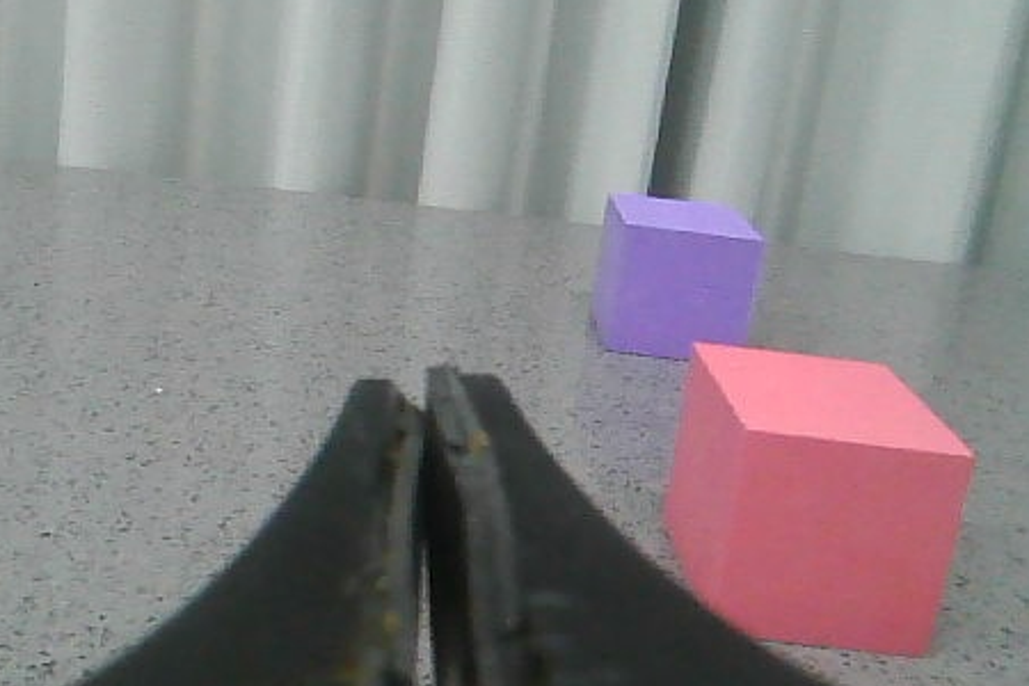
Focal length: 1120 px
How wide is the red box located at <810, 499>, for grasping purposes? 8.2 cm.
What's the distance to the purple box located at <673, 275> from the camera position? 49.4 cm.
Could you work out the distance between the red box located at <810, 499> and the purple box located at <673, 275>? 20.3 cm.
